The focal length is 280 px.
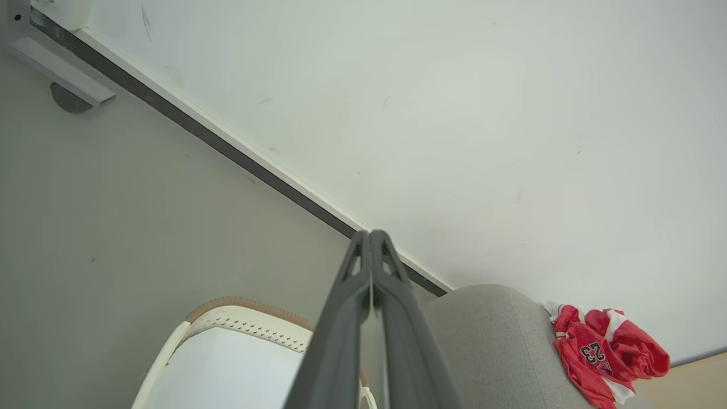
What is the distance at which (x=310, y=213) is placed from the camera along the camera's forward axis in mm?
810

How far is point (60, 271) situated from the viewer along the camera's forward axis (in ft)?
1.25

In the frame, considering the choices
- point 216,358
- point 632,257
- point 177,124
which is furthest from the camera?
point 632,257

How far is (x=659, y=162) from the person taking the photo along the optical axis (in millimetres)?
629

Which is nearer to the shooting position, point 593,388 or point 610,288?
point 593,388

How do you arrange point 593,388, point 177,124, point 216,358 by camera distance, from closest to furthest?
point 216,358 → point 593,388 → point 177,124

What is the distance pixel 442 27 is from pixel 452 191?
0.37 m

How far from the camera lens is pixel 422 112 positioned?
610mm

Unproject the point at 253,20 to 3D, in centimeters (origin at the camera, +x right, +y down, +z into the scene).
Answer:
(-21.3, -37.7, 52.3)

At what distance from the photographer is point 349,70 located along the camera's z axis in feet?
1.86

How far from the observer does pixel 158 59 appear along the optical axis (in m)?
0.58

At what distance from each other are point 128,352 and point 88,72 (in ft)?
1.95

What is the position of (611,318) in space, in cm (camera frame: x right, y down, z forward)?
(49.0, 20.4, 52.7)

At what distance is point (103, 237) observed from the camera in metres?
0.44

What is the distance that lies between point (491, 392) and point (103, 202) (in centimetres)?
76.1

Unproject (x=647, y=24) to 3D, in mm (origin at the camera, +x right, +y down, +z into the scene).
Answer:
(520, -352, 471)

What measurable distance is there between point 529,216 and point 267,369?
0.73 meters

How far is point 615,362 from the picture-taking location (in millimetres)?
476

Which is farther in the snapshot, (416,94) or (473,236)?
(473,236)

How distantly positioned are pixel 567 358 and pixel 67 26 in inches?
45.85

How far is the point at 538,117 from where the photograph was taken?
0.59 m

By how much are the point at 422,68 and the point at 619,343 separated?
639 mm

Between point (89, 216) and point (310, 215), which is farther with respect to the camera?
point (310, 215)
